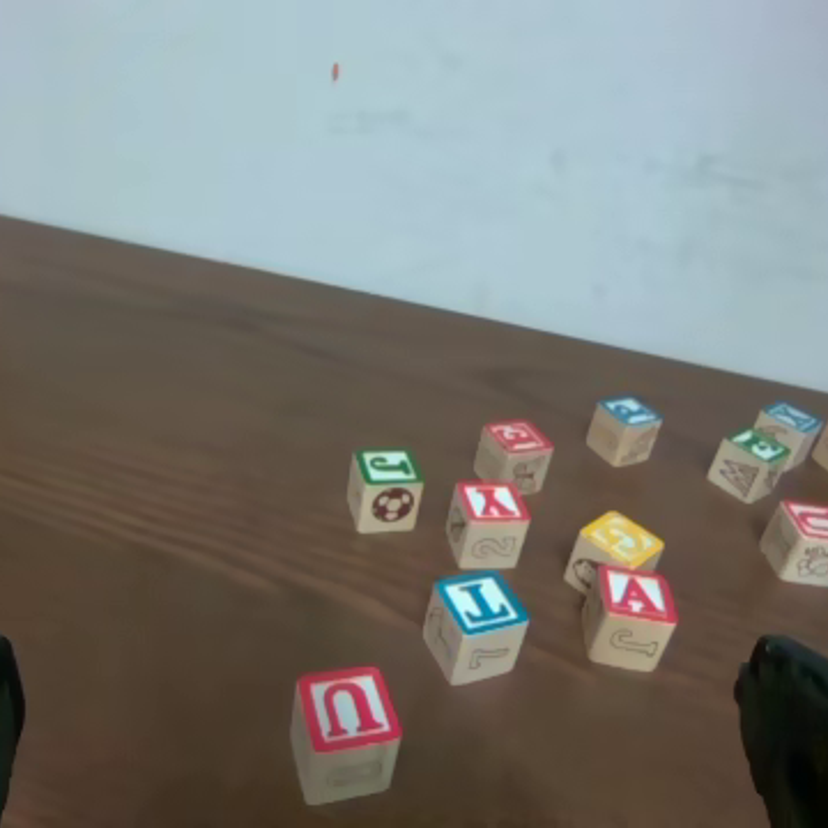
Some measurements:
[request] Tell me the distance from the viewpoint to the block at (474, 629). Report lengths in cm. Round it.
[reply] 29
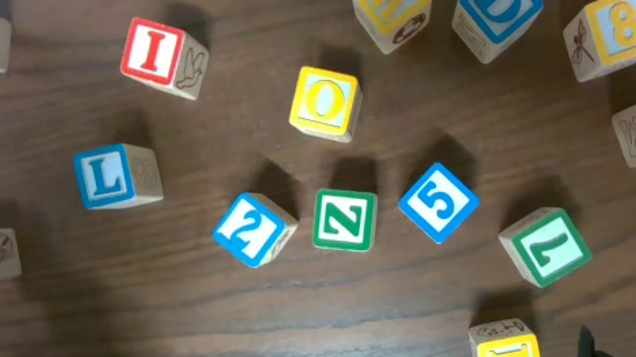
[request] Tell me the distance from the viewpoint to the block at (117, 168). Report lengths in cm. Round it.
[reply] 23
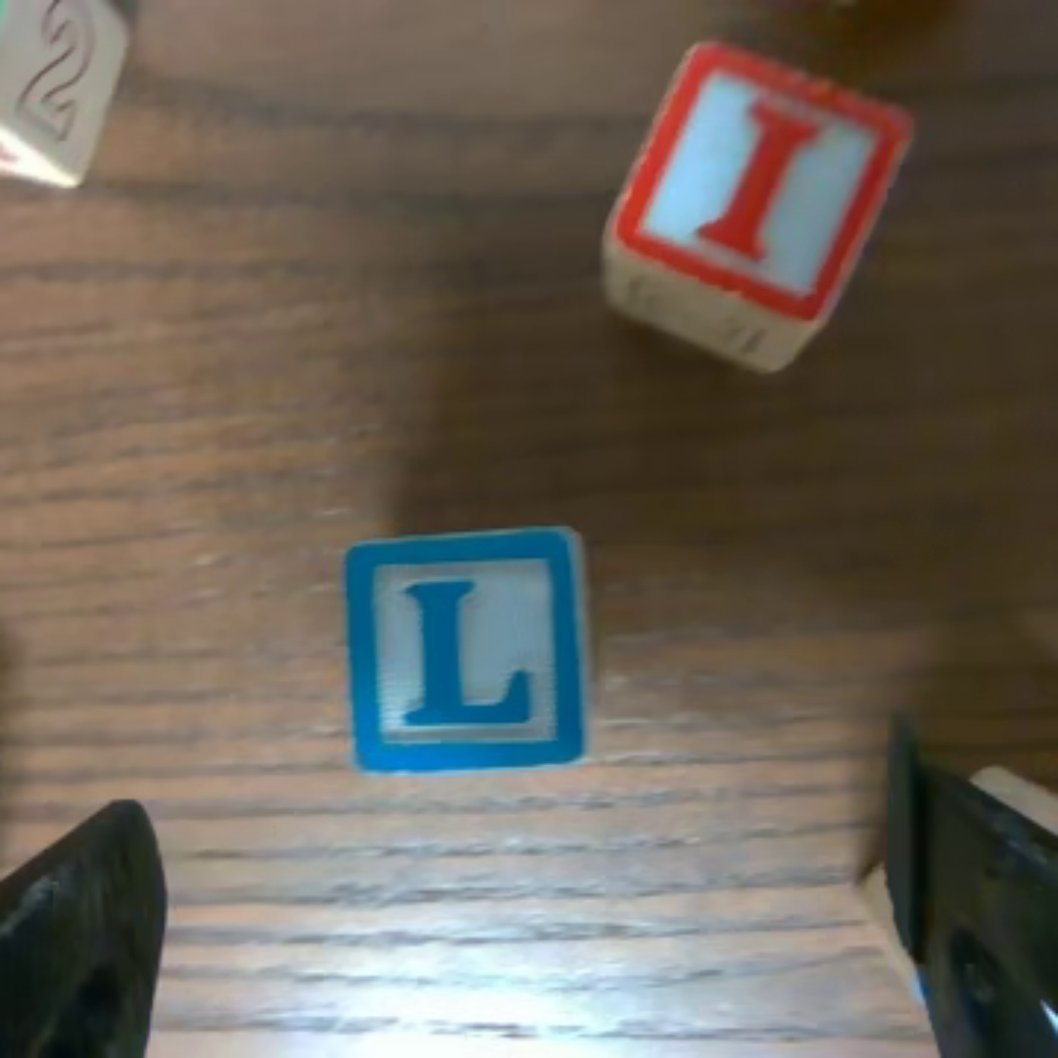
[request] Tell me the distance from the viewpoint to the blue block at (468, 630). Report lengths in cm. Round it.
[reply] 12
